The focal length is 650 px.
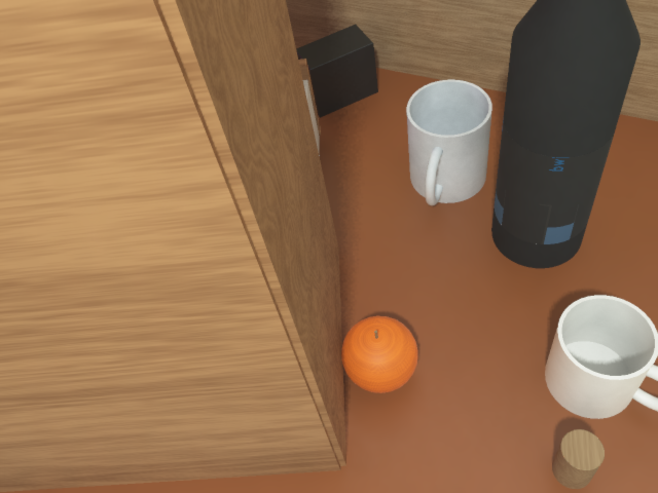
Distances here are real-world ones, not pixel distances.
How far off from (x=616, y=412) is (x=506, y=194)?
20.4 centimetres

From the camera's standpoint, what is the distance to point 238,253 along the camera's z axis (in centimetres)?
28.7

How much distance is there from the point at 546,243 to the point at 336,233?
0.21 m

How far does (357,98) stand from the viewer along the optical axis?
0.80m

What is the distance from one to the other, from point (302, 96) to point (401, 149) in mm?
278

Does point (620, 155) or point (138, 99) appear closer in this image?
point (138, 99)

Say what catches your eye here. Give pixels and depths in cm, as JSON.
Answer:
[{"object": "mug", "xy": [452, 151], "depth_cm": 62.7}, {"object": "cylinder", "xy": [578, 458], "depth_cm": 47.2}, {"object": "box", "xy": [340, 69], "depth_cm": 75.5}]

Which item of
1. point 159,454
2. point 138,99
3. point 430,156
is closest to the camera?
point 138,99

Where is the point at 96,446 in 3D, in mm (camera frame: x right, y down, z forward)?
(-174, 149, 481)

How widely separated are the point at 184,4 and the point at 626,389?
43.9 centimetres

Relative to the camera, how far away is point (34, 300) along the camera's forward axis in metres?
0.32

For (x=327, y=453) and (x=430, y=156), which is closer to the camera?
(x=327, y=453)

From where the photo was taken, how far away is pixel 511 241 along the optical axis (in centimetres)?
61.5

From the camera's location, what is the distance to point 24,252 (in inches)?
11.16

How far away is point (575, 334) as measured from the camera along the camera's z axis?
0.56 meters

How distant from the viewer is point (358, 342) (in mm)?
542

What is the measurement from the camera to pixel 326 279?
0.53 m

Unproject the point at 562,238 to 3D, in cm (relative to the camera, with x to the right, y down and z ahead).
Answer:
(21.4, -0.7, 59.0)
